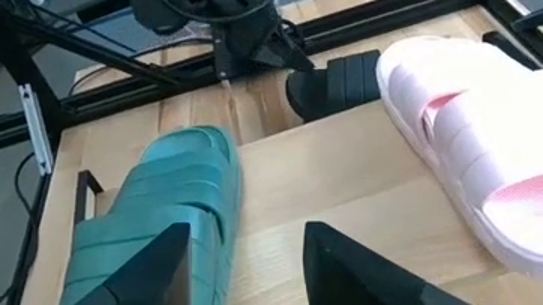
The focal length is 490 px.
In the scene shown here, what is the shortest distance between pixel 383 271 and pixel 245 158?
0.394 metres

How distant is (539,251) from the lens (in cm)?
27.9

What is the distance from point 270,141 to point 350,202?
107mm

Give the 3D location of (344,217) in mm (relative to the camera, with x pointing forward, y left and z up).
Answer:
(409, -58, -53)

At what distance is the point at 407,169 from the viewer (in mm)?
425

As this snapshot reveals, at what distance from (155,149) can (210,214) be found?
109mm

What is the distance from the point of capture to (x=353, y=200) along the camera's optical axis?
419 millimetres

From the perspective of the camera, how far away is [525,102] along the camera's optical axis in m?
0.320

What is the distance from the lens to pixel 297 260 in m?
0.389

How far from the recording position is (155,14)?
0.519 meters

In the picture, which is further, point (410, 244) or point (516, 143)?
point (410, 244)

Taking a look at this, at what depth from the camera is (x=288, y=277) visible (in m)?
0.380

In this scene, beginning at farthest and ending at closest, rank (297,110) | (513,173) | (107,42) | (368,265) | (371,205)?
(107,42)
(297,110)
(371,205)
(513,173)
(368,265)

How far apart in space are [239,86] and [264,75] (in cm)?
4.5

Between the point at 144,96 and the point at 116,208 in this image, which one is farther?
the point at 144,96

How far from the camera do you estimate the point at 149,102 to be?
830mm

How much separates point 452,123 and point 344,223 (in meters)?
0.119

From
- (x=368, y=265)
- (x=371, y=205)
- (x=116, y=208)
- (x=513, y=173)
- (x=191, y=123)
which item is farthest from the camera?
(x=191, y=123)

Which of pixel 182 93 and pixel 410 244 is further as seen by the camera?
pixel 182 93

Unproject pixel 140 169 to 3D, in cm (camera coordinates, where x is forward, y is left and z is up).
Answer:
(40.5, 11.2, -1.4)

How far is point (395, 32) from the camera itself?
2.662 feet

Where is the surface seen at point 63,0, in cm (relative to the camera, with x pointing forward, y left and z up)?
(115.0, 51.2, 37.5)

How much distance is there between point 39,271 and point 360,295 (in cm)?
64.2
